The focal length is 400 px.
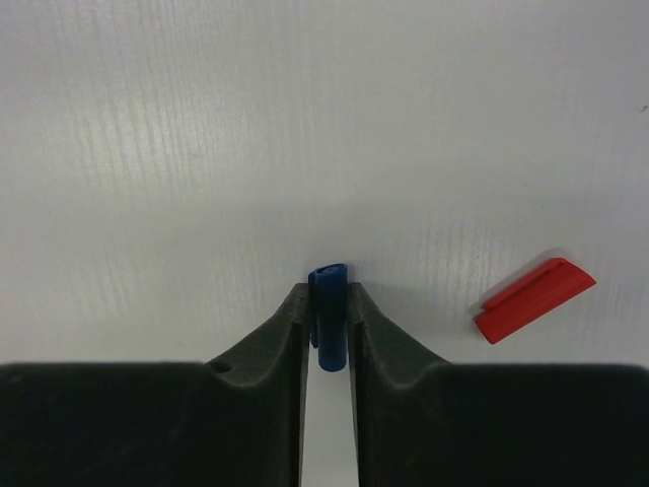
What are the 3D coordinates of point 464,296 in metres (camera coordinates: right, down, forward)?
(0.050, 0.018, 0.148)

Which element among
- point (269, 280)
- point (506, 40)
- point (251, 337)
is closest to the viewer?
point (251, 337)

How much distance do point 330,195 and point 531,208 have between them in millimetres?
70

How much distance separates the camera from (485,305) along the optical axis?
5.82 inches

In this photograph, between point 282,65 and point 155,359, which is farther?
point 155,359

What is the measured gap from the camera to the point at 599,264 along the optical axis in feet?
0.464

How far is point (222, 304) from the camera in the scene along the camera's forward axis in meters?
0.155

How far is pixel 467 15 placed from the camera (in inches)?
4.72

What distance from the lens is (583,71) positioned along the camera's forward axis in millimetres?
123

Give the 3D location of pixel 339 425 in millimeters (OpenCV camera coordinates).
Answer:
(3, 76, 170)

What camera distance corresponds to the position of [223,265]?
150 millimetres

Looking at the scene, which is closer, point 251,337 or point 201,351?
point 251,337

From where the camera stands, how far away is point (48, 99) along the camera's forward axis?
0.442 feet

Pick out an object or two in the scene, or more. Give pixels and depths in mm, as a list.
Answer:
- blue cap (331, 310): 144 mm
- red cap (533, 300): 138 mm

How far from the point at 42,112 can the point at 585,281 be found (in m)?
0.196

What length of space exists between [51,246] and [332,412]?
0.130m

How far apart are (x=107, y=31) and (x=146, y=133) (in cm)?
3.3

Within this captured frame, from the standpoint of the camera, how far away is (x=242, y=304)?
0.506ft
